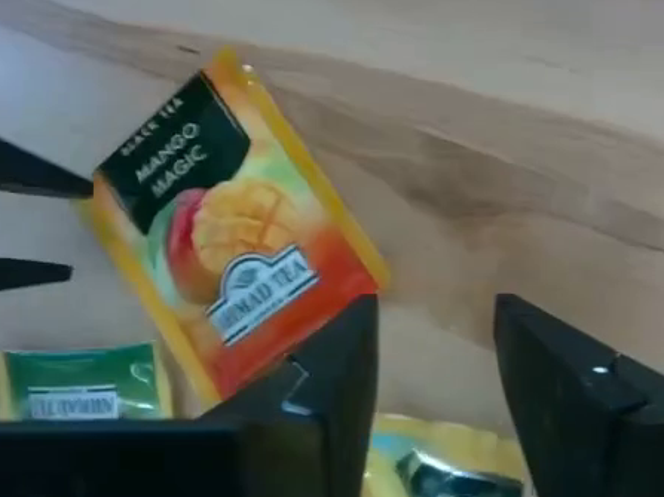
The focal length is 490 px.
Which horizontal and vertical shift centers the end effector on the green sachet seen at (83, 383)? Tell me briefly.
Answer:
Just 104 millimeters to the left and 35 millimeters down.
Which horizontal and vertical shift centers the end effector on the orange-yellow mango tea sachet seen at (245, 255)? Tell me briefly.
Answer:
Just 51 millimeters to the left and 6 millimeters up.
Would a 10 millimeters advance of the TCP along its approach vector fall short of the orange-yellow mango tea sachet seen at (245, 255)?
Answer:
yes
